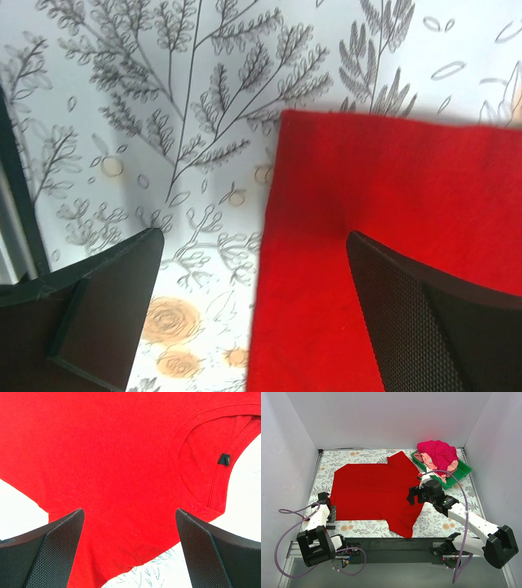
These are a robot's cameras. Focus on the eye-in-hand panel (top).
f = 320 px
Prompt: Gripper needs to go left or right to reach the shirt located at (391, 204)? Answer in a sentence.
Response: Aligning the TCP with the shirt located at (391, 204) requires a shift to the right.

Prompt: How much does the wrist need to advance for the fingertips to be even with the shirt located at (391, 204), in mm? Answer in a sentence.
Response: In the gripper's forward direction, the gap from the tips to the shirt located at (391, 204) measures 14 mm.

